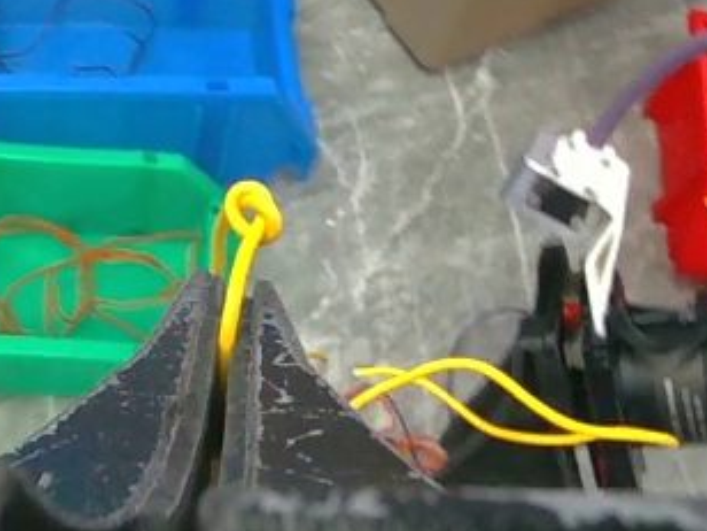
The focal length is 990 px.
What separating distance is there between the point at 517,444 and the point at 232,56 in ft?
1.165

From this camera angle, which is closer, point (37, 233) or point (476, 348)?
point (37, 233)

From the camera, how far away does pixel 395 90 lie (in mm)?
689

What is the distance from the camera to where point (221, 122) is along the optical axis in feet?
1.765

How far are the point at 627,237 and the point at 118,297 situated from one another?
1.120 feet

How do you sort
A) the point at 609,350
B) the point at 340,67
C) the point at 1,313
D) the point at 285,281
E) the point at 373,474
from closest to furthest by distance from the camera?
the point at 373,474 → the point at 609,350 → the point at 1,313 → the point at 285,281 → the point at 340,67

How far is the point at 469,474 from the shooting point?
17.89 inches

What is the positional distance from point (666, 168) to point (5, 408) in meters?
0.458

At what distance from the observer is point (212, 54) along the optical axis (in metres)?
0.663

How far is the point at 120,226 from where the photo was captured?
1.880 feet

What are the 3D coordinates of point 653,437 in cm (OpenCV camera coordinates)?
(11.7, 6.7, 40.5)

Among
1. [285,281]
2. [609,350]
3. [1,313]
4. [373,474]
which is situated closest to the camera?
[373,474]

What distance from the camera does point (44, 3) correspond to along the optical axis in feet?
2.050

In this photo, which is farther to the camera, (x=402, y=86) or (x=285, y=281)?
(x=402, y=86)

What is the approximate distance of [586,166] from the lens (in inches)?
15.73

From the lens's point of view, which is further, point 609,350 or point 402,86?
point 402,86

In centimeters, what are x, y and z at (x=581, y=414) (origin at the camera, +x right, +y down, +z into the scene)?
(9.0, 5.8, 40.9)

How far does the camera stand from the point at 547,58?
73.7cm

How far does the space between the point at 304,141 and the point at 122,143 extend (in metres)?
0.105

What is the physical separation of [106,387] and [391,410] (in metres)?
0.474

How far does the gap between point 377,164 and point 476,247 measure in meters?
0.084

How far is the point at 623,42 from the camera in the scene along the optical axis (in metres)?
0.764

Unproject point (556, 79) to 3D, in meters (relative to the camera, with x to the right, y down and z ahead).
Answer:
(0.148, -0.137, 0.729)
